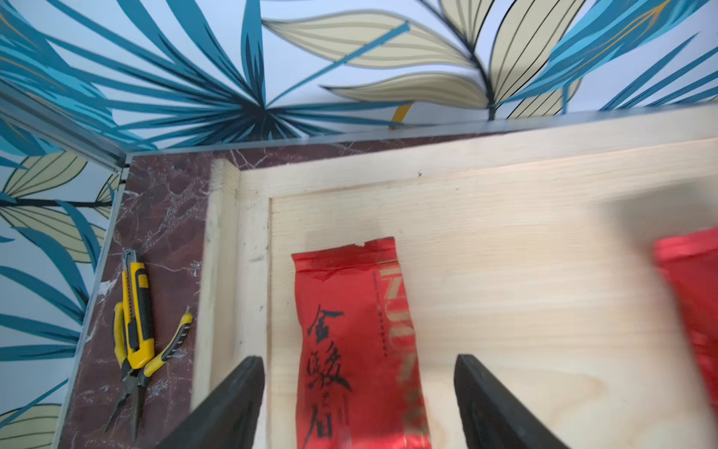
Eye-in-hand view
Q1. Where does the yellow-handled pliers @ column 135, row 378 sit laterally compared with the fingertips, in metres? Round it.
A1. 0.29m to the left

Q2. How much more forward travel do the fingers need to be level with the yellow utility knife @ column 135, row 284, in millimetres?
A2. 220mm

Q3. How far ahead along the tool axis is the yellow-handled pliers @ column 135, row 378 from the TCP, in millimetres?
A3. 145mm

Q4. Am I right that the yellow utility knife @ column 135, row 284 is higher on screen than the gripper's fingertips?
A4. yes

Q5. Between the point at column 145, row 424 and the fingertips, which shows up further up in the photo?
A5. the fingertips

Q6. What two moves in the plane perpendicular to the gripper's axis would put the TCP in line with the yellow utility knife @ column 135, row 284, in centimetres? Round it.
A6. 32cm to the left, 15cm down

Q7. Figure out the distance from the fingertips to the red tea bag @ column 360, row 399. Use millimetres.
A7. 21mm

